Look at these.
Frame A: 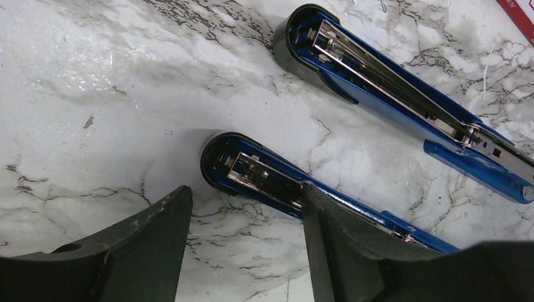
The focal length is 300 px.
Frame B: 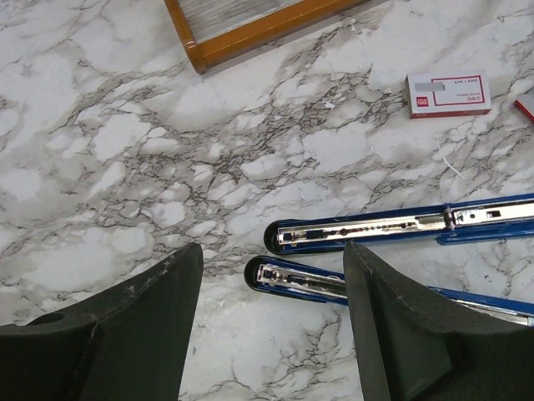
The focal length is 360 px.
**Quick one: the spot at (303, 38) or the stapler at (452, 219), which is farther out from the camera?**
spot at (303, 38)

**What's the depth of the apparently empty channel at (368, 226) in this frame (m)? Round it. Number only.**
0.27

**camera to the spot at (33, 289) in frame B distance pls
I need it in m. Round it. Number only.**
0.33

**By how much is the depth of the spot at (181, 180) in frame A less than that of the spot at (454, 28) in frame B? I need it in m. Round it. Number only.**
0.18

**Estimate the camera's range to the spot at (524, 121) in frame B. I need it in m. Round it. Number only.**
0.30

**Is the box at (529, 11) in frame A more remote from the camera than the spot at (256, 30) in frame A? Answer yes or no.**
Yes

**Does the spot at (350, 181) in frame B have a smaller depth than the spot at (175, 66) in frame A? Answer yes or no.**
No

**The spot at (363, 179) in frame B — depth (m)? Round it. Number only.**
0.31

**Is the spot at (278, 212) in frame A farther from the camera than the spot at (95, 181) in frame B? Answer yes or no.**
No

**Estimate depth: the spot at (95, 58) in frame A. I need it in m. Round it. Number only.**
0.13

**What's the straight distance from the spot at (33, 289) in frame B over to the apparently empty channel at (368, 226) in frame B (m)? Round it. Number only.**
0.29

